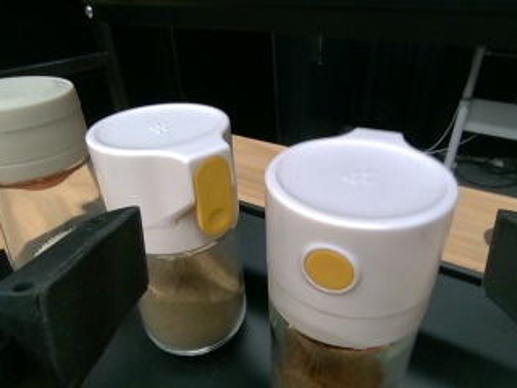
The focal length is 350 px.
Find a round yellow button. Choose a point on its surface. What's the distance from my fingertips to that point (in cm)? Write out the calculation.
Where the fingertips would meet: at (309, 220), depth ~ 11.2 cm
Round yellow button: at (328, 269), depth ~ 9.7 cm
Ahead = object depth - fingertip depth = 9.7 - 11.2 = -1.5 cm
Right of the fingertips ~ 0.4 cm
Down from the fingertips ~ 1.2 cm
Distance = sqrt(ahead**2 + right**2 + down**2) = sqrt((-1.5)**2 + 0.4**2 + 1.2**2) = 2.0 cm
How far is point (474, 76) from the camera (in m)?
1.424
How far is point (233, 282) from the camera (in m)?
0.185
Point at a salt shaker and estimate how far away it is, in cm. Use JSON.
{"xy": [12, 122], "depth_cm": 15.1}
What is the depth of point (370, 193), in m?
0.101
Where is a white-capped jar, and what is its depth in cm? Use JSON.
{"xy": [157, 144], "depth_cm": 13.1}
